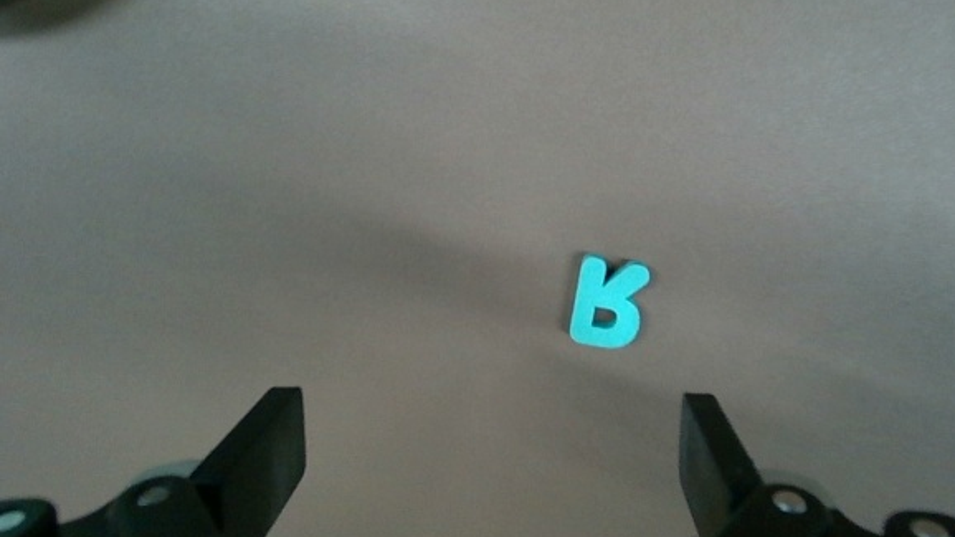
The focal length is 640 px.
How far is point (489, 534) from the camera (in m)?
0.27
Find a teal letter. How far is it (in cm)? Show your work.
Position in the image: (612, 294)
Edge pixels: (600, 346), (615, 273)
Span in pixels = √((615 − 600)² + (346 − 273)²) = 75 px
Real span ≈ 2.9 cm
Depth = focal length × real span / span in pixels = 640 × 2.9 / 75 = 24.7 cm
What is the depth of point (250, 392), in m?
0.27
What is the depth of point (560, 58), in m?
0.23
